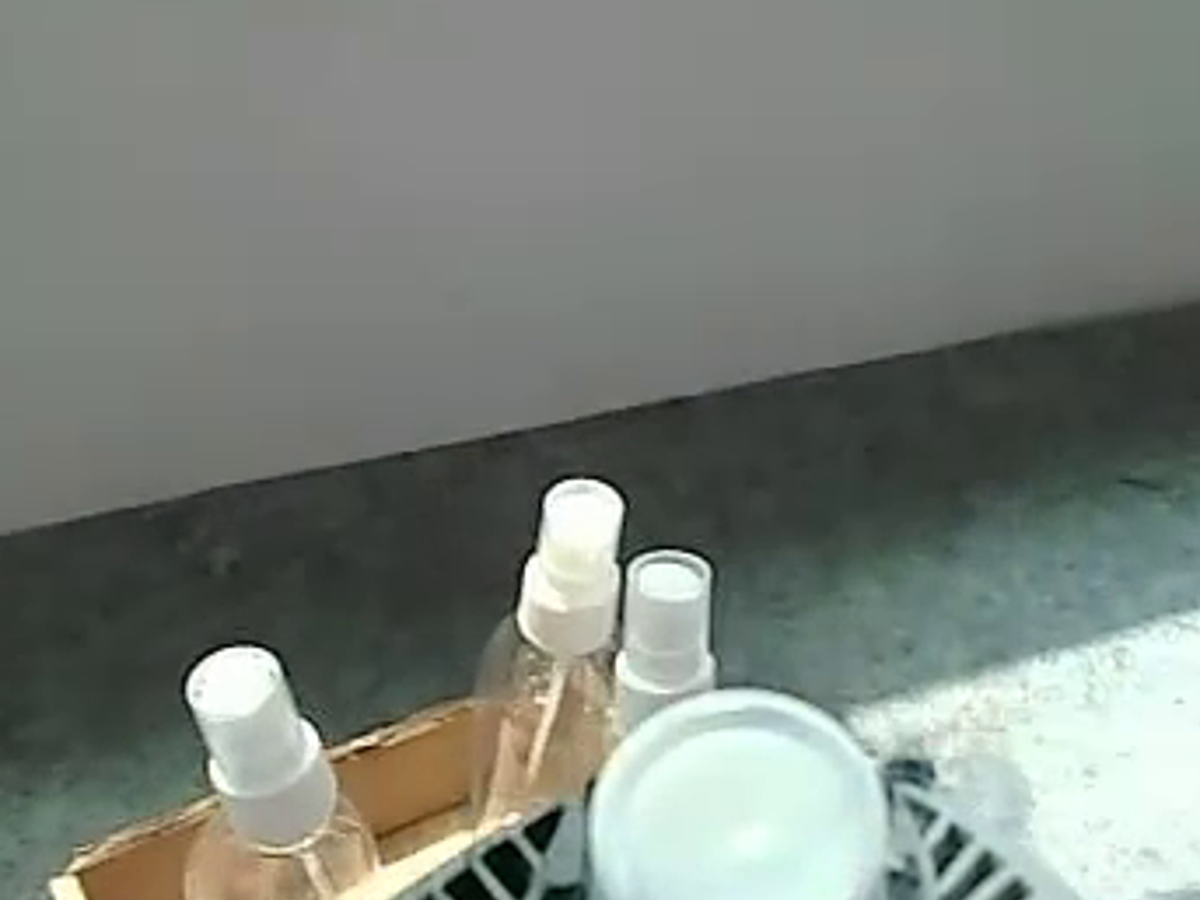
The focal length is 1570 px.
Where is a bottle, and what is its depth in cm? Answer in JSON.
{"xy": [271, 863], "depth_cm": 33.3}
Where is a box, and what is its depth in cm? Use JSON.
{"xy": [404, 775], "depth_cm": 44.2}
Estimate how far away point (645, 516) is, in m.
0.555
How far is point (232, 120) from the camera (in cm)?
44.6
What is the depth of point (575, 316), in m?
0.552
